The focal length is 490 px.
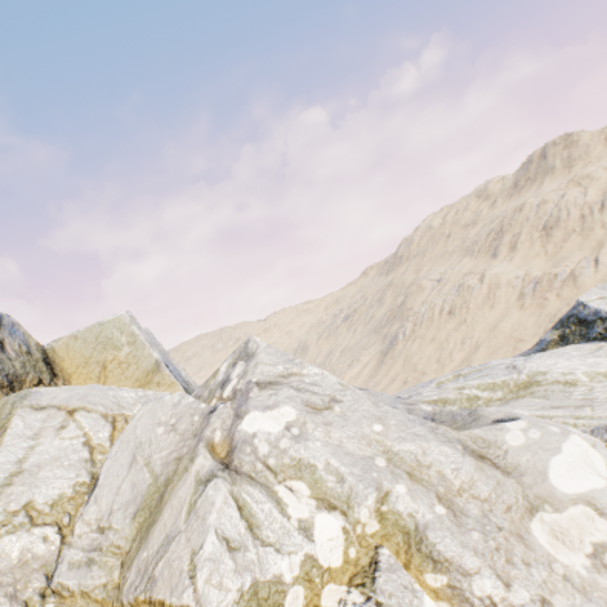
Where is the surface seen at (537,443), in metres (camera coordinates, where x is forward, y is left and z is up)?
(5.46, -2.48, -1.54)

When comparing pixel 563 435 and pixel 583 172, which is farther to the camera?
pixel 583 172

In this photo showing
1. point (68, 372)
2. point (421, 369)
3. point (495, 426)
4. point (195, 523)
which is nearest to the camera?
point (195, 523)

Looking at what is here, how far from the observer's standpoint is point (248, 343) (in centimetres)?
789

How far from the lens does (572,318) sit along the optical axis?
17259mm

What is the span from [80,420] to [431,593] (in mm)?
7605

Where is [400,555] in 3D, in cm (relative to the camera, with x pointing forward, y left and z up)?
(470, -95, -250)

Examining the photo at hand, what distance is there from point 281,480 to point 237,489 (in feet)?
1.99

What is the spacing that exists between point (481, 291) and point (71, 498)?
74.6 m

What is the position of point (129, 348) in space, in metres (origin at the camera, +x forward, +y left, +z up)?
(15.50, 5.72, -1.51)

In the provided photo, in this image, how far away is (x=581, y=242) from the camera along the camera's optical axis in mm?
72275

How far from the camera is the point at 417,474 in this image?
212 inches

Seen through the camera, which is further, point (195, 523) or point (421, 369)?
point (421, 369)

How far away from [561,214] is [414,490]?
281 feet

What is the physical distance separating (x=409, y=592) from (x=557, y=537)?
1.54 m

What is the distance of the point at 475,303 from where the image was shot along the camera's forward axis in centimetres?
7495

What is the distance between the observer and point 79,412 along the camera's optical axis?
9508 millimetres

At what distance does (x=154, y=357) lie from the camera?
1536cm

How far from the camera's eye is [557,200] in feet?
286

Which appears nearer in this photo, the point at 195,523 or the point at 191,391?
the point at 195,523

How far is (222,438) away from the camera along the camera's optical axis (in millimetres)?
6249

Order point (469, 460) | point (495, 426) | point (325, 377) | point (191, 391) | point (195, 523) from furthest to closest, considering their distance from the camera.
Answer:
point (191, 391) → point (325, 377) → point (495, 426) → point (469, 460) → point (195, 523)

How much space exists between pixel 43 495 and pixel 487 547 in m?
7.43
